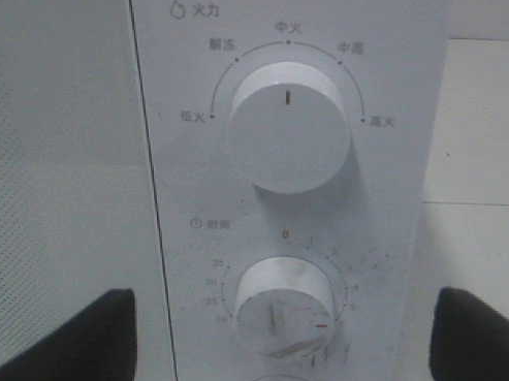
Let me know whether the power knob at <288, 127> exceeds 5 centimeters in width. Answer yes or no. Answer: no
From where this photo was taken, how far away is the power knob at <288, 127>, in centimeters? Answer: 14.9 centimeters
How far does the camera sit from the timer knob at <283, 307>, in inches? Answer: 7.2 inches
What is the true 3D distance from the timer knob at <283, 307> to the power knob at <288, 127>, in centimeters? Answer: 6.9 centimeters
